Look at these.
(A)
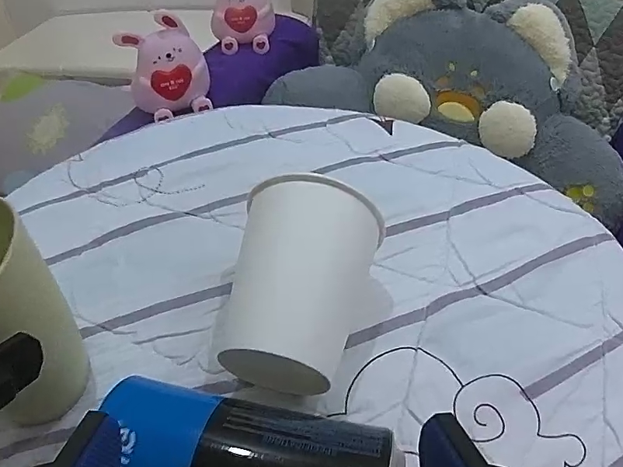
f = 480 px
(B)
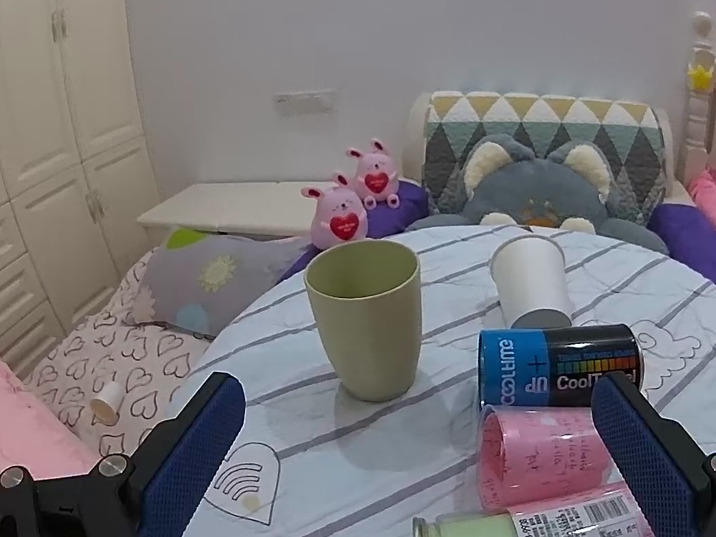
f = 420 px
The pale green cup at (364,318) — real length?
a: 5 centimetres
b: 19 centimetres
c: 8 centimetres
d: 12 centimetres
d

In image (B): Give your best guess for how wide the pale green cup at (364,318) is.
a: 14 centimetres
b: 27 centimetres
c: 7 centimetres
c

